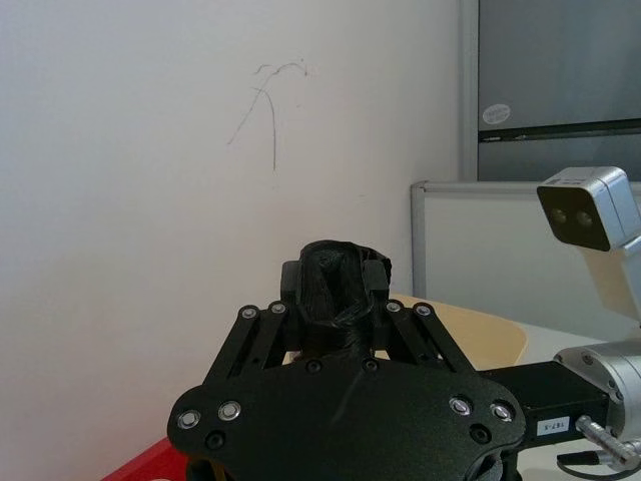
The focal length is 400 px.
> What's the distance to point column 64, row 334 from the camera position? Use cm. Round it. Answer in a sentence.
The distance from the camera to point column 64, row 334 is 37 cm.
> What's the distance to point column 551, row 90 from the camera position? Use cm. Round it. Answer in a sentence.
The distance from the camera to point column 551, row 90 is 96 cm.
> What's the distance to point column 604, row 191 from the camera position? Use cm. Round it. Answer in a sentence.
The distance from the camera to point column 604, row 191 is 19 cm.
